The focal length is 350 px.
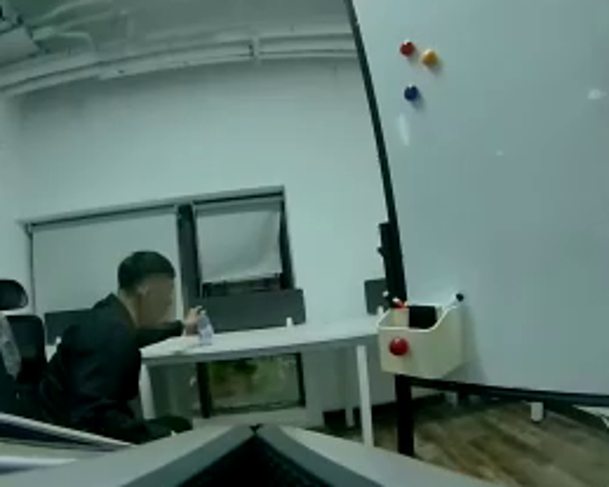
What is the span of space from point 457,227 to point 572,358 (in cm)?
27.6

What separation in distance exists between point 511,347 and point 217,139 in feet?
8.056

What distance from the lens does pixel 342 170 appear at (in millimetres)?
2677

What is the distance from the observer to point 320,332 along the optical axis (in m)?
2.098

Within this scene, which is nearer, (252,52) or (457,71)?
(457,71)

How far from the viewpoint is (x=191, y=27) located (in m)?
2.288

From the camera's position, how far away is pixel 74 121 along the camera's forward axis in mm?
2439

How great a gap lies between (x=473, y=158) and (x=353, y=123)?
229.5cm

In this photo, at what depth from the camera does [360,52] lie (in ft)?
2.466

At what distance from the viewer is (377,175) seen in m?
2.709

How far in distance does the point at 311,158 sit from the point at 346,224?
0.560 metres

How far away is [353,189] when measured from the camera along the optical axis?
2676 mm

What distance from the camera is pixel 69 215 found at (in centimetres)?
240.4

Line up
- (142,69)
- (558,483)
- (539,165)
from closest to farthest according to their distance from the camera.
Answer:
(539,165)
(558,483)
(142,69)

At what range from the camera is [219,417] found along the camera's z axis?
8.398 feet

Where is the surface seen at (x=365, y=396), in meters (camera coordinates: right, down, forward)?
(0.356, 0.853, 1.900)

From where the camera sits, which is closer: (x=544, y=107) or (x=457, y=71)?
(x=544, y=107)

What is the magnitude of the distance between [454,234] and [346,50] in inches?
95.09

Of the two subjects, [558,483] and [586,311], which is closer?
[586,311]

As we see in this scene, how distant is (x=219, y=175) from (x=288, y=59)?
1.095 meters

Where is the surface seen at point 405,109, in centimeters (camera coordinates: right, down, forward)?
(20.0, -26.2, 67.5)

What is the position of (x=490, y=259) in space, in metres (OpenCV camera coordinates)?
(0.301, 0.025, 0.552)

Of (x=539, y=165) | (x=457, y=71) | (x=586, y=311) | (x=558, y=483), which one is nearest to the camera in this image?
(x=586, y=311)
